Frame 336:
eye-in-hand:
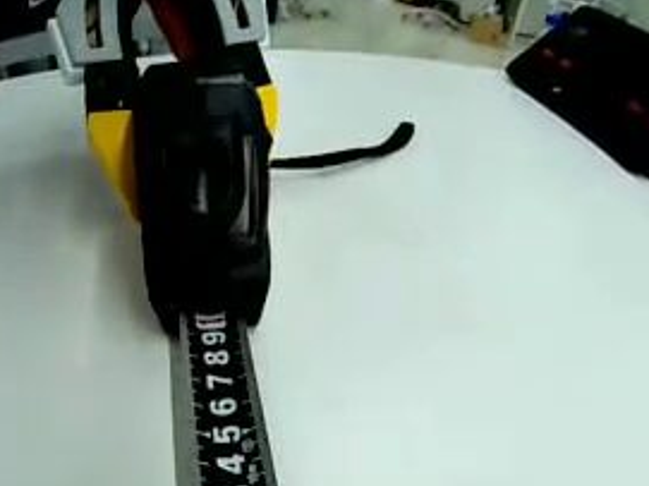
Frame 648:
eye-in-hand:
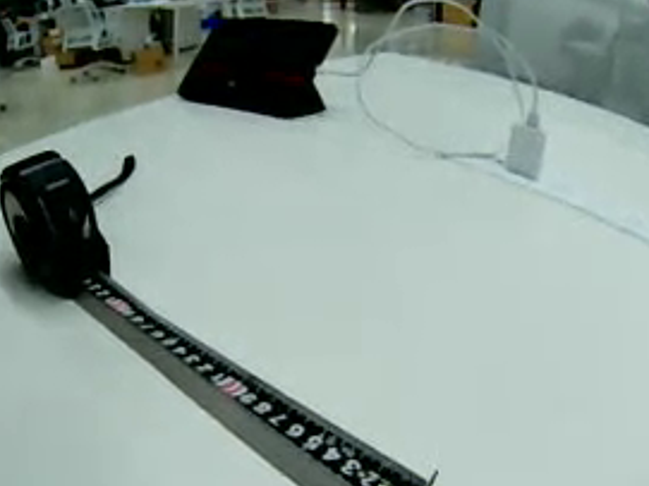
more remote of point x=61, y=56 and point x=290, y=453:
point x=61, y=56
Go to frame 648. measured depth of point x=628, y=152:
59.9 centimetres
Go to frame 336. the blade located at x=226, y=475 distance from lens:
12.4 centimetres
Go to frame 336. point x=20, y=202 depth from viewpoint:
24.9 centimetres
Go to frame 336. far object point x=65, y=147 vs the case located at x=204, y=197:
point x=65, y=147
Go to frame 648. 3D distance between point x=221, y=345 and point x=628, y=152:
61.1 centimetres
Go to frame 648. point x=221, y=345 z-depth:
26.0 centimetres
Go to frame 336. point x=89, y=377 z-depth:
15.7 centimetres
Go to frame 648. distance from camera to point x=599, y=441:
21.2 centimetres
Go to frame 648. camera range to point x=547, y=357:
26.2 centimetres
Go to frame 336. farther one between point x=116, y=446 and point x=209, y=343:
point x=209, y=343
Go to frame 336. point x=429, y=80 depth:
46.8 centimetres
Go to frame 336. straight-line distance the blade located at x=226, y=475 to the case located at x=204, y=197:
8.8 centimetres
